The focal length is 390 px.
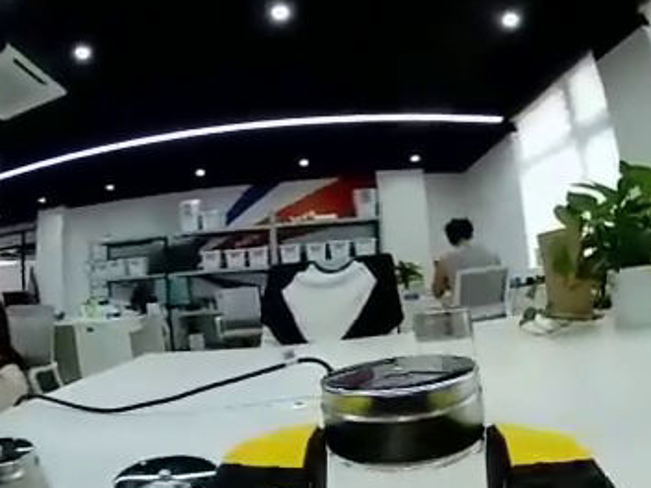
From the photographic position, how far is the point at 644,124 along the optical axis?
1951 mm

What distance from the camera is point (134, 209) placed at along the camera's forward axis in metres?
5.35

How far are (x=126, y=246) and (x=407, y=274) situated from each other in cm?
417.0

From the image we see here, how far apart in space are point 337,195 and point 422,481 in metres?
5.49

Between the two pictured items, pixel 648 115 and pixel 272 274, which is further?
pixel 648 115

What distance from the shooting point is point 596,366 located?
425mm

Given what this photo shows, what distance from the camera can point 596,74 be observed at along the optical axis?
2422 millimetres

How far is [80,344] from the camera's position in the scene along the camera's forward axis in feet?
9.21

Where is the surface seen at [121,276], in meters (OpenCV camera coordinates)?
(-2.961, 0.420, 5.011)

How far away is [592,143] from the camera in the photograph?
2.63m

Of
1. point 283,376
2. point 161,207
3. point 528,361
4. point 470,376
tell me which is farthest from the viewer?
point 161,207

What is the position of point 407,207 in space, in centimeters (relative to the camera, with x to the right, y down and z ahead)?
(113.8, -50.7, 531.7)

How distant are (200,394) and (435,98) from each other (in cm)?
421.5

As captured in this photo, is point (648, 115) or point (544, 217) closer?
point (648, 115)

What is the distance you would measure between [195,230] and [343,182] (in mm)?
2215

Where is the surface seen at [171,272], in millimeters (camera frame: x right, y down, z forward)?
(-1553, 266, 3657)

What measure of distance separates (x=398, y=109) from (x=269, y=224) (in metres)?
2.32

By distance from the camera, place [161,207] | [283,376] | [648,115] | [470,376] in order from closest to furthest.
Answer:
[470,376]
[283,376]
[648,115]
[161,207]

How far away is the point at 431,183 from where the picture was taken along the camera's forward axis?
18.177ft

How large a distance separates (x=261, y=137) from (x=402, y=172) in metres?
2.06

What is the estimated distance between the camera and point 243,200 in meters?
5.59

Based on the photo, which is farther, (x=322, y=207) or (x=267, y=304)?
(x=322, y=207)

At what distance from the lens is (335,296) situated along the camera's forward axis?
124.0cm
